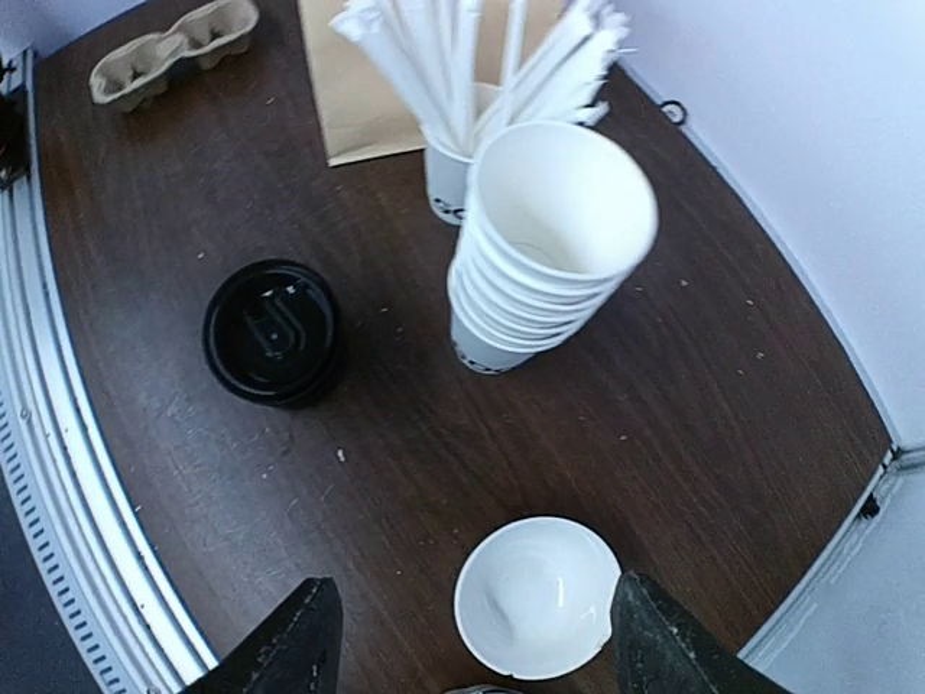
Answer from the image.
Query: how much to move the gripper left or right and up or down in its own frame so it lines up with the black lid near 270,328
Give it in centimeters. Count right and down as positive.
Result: [-12.8, 2.2]
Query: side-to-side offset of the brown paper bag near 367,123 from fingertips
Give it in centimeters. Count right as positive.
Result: -9.5
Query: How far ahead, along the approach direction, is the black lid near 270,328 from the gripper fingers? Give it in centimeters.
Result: 20.9
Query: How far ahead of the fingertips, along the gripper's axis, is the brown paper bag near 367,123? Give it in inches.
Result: 15.3
